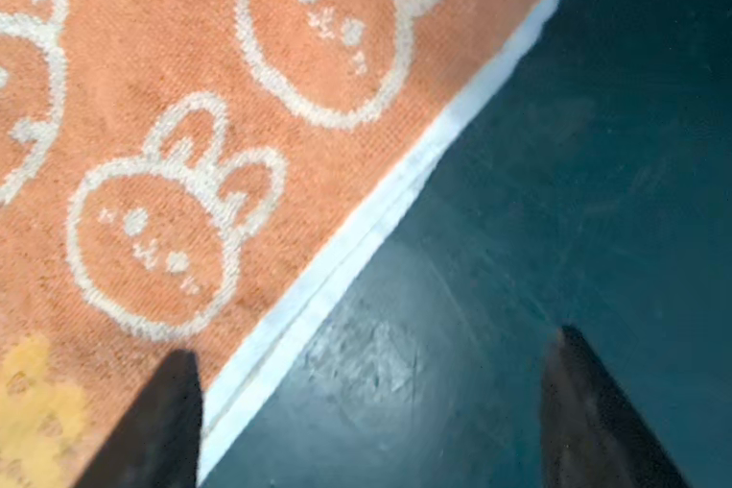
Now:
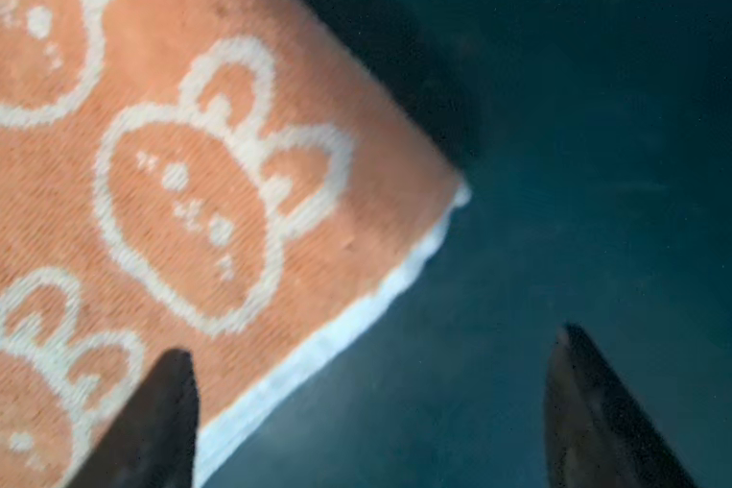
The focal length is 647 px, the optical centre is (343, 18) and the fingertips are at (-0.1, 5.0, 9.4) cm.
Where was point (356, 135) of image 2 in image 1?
out of view
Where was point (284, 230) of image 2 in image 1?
[412, 9]
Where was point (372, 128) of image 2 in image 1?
out of view
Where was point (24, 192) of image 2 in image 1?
[175, 23]
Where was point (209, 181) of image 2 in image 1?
out of view
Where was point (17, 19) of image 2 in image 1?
out of view
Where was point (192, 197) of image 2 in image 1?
[325, 5]
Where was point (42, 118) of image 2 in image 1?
out of view
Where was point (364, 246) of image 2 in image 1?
[489, 7]
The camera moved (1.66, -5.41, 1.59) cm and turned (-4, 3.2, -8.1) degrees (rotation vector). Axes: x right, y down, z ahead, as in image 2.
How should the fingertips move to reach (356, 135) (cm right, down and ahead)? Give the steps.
Match in image 1: out of view, so can't triangulate
Estimated depth ≈ 13.1 cm
Right of the camera ≈ 0.3 cm
Down from the camera ≈ 2.2 cm
Offset = (right, down, depth) - fingertips = (0.3, 2.2, 13.1) - (-0.1, 5.0, 9.4) = (0.4, -2.8, 3.7) cm
If I closed now, would that point be between the fingertips? no
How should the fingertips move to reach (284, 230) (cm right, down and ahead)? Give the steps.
Match in image 1: (412, 9)
Lens distortion: small
With the camera's turn undone = (412, 9) rotated by (4, -3.2, 8.1) degrees = (380, -29)
Disparity in y = -29 - 230 = -259 px
Pixels from centre = -29 - 18 = -47 px
Depth = (focal length · move down - pixels from centre · move ahead) / disparity = (647 · (-5.41) - (-47) · 1.59) / (-259) = (-3500.27 - (-74.73)) / (-259) = -3425.54 / (-259) = 13.2 cm
Right of the camera ≈ -1.2 cm
Down from the camera ≈ 4.0 cm
Offset = (right, down, depth) - fingertips = (-1.2, 4.0, 13.2) - (-0.1, 5.0, 9.4) = (-1.1, -1.0, 3.8) cm
If I closed now, would that point be between the fingertips? no
